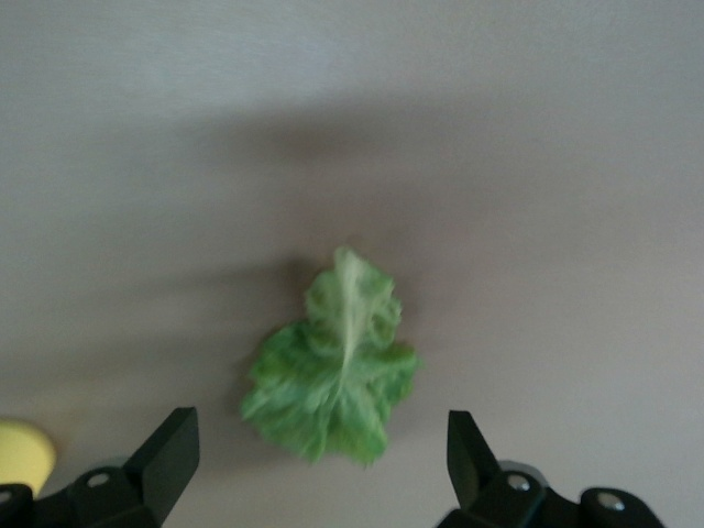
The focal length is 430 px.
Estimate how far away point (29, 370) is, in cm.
26.7
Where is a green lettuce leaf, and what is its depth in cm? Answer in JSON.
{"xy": [331, 374], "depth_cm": 28.3}
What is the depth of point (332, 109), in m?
0.238
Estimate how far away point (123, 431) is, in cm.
29.6
